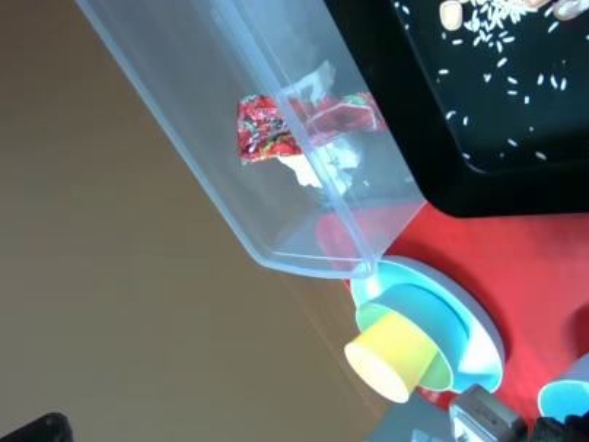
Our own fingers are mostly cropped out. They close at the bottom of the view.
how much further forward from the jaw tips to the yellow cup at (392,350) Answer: 11.3 in
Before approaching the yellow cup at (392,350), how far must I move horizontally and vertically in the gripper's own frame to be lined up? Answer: right 3.3 in; down 7.3 in
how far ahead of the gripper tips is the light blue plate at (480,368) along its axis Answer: 12.2 in
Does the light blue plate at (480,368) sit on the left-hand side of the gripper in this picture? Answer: no
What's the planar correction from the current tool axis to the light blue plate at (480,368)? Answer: right 7.0 in; down 8.7 in
